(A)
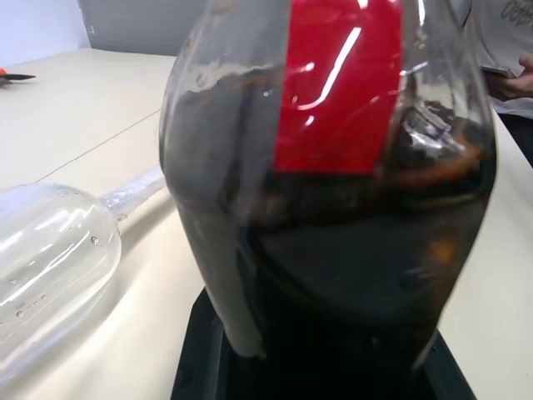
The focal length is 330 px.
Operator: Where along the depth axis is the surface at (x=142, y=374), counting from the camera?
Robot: Approx. 13.5 cm
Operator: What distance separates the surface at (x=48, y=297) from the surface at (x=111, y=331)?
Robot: Approx. 3.2 cm
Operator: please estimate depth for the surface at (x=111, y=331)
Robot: Approx. 15.0 cm
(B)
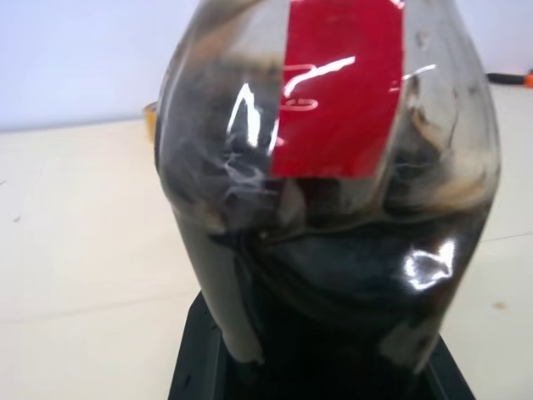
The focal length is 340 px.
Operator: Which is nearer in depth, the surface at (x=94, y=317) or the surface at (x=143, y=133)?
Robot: The surface at (x=94, y=317)
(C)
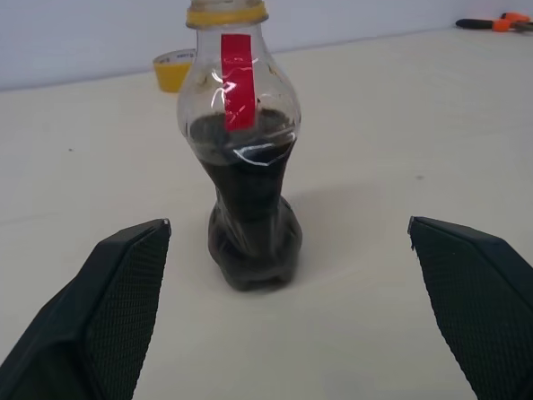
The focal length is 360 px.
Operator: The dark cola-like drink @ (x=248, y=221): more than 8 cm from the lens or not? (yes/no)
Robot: Yes
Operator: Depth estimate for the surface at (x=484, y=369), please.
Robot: Approx. 7.2 cm
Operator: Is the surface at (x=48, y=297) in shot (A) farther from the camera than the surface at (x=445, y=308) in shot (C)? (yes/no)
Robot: Yes
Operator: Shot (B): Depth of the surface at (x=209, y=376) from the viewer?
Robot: Approx. 5.8 cm
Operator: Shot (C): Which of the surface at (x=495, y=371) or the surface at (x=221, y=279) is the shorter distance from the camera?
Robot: The surface at (x=495, y=371)
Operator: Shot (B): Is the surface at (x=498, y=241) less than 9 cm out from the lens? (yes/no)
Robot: No
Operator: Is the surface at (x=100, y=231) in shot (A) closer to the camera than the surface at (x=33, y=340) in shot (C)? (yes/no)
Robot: No
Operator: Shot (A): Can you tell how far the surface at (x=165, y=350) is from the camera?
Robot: Approx. 14.4 cm
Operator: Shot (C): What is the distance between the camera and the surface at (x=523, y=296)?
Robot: Approx. 6.2 cm
